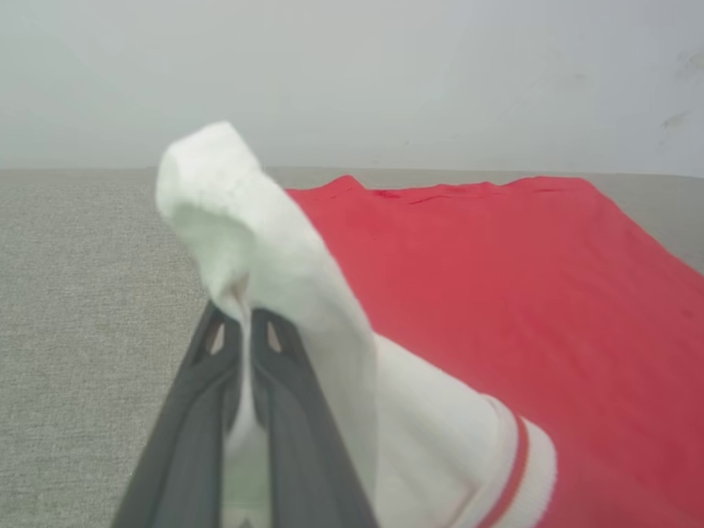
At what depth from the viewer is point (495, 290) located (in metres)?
0.32

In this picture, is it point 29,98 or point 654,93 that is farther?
point 654,93

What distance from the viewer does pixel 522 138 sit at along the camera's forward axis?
714 millimetres

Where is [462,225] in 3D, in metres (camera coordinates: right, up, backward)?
(0.084, 0.030, -0.377)

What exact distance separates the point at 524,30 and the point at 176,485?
2.254 feet

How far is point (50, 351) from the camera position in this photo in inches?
8.11

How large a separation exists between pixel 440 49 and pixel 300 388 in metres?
0.60

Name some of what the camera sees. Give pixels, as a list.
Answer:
- sleeve (281, 278)

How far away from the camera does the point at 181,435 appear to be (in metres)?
0.06

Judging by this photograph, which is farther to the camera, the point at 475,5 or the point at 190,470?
the point at 475,5

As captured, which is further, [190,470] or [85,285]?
[85,285]

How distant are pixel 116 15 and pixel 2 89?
0.16 meters

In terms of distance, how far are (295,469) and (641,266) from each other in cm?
37.9

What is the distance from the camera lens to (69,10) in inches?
16.79

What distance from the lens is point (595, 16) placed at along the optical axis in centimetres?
63.2

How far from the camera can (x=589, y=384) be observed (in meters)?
0.26

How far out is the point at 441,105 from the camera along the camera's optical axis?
63.9 centimetres

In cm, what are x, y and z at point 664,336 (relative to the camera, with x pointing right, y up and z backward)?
(18.7, -4.4, -30.8)
